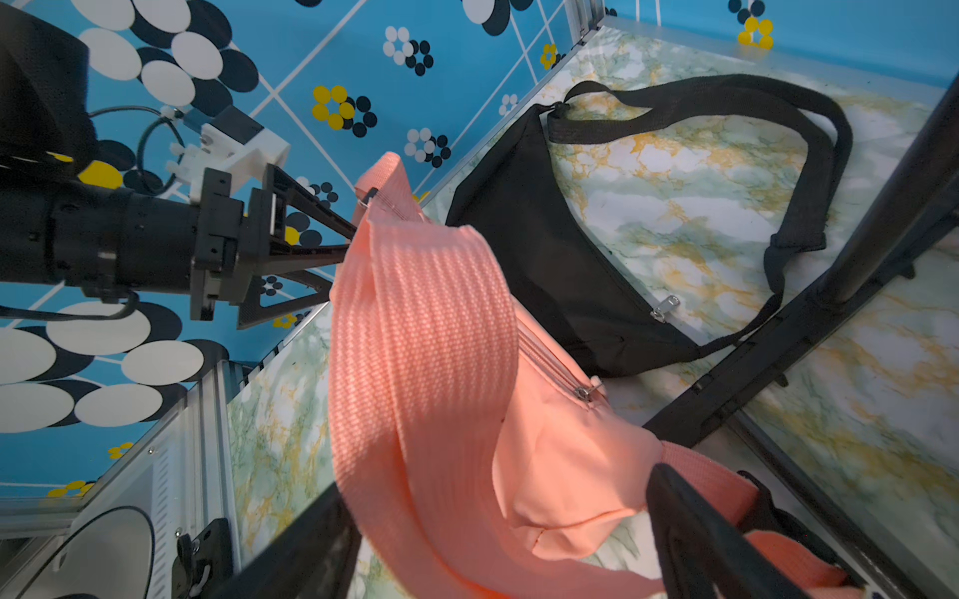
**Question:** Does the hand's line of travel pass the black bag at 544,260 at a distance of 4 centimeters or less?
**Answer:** nope

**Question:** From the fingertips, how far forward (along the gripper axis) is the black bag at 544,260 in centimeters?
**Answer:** 24.6 centimeters

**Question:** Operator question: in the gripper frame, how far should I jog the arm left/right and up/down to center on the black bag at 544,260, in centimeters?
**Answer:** right: 4.4 centimeters; down: 3.3 centimeters

